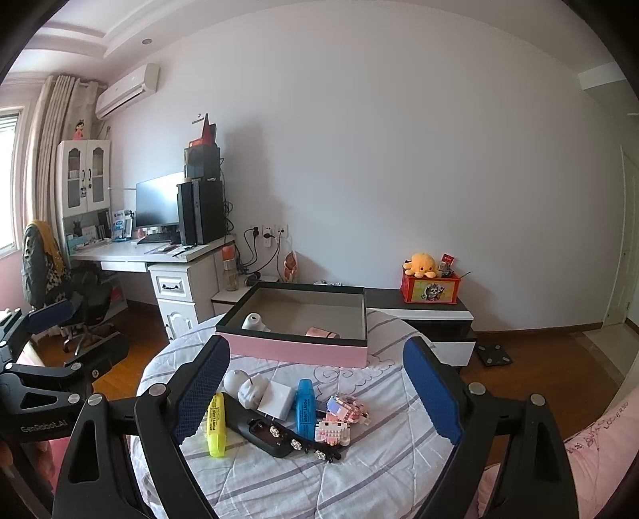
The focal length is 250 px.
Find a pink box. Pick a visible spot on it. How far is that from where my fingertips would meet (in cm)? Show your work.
Where the fingertips would meet: at (316, 341), depth ≈ 12.9 cm
Pink box: at (287, 309), depth ≈ 59.9 cm
Forward = object depth - fingertip depth = 59.9 - 12.9 = 47.0 cm
Right of the fingertips ≈ -6.7 cm
Down from the fingertips ≈ 5.1 cm
Total distance = √(forward² + right² + down²) = √(47.0² + (-6.7)² + 5.1²) = 47.7 cm
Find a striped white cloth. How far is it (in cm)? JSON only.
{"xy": [393, 460], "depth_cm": 21.9}
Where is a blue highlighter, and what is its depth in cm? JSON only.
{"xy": [304, 413], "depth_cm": 28.4}
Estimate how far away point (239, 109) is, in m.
1.308
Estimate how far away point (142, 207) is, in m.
1.457
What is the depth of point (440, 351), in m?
1.162
